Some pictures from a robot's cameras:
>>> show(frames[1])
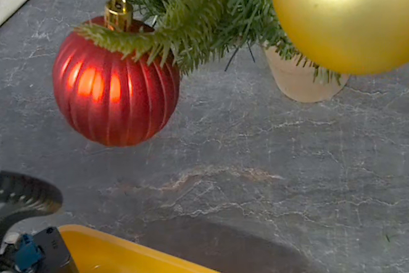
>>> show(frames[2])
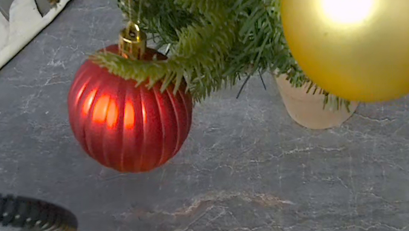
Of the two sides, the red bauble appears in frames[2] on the left.
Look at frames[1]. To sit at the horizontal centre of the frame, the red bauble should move right.
